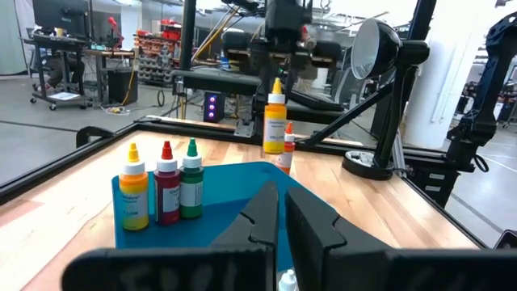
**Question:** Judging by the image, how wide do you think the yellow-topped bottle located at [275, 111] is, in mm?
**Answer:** 34 mm

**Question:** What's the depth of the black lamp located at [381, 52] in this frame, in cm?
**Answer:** 59.2 cm

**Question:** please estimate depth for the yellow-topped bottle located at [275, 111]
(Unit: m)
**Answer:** 0.402 m

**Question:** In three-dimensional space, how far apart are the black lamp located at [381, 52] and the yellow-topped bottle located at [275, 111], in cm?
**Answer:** 35.4 cm

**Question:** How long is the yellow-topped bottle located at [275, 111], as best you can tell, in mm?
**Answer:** 121 mm

